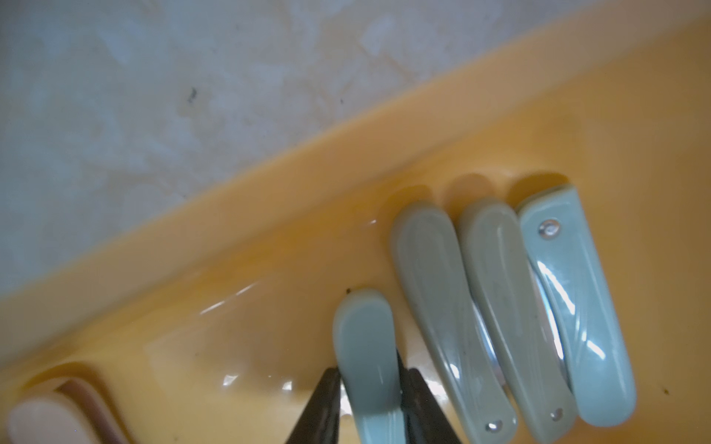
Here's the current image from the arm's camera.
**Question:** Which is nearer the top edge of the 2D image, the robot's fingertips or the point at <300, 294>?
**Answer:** the point at <300, 294>

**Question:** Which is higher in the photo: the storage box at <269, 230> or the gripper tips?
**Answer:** the storage box at <269, 230>

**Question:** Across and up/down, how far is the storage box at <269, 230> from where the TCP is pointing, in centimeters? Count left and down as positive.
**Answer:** 3.1, -5.0

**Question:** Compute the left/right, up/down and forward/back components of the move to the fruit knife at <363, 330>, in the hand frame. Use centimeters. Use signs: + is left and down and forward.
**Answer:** -0.1, -2.4, -0.3

